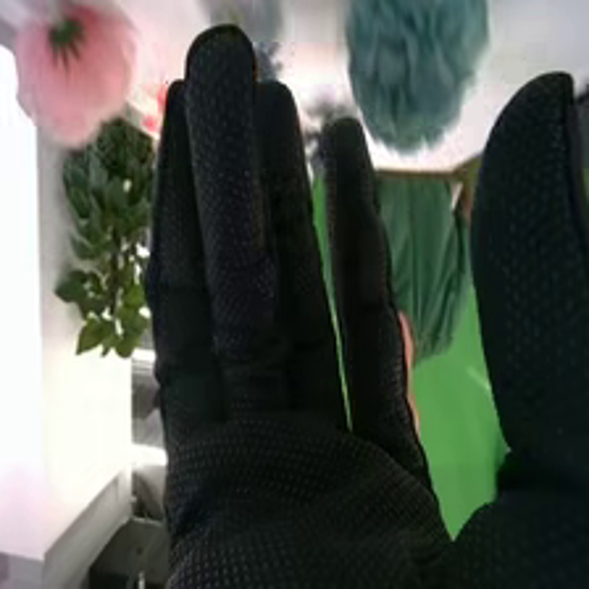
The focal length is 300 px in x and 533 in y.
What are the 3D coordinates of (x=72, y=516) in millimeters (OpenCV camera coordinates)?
(-1851, 1037, 2420)

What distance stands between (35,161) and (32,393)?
3.172ft

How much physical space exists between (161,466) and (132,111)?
126.31 inches

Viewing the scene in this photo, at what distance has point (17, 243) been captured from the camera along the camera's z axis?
2153mm

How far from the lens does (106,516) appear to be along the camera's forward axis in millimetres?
2704

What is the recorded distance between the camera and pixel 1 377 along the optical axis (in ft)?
7.15

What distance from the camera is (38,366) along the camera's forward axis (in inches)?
86.80

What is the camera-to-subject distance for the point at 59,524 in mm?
2331

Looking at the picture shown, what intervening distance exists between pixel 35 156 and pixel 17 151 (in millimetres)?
113

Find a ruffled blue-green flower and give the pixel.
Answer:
(416, 67)

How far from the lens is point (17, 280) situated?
2165mm

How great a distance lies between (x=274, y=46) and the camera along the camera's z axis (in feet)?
0.46

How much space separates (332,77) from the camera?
16.1 centimetres

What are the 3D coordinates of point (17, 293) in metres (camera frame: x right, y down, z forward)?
(-2.063, 0.003, 2.169)

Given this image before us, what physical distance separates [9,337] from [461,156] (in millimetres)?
2984

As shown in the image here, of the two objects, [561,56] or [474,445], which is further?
[474,445]

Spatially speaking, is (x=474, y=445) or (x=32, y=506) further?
(x=32, y=506)
